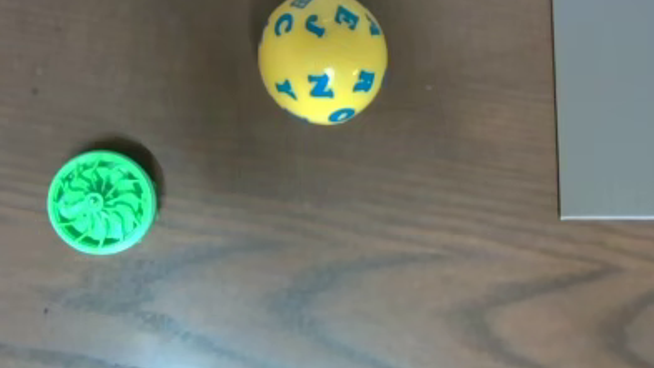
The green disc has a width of 5.2 centimetres.
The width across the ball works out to 6.2 centimetres.
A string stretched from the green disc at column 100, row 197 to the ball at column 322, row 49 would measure 13.0 centimetres.
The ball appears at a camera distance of 24.7 centimetres.
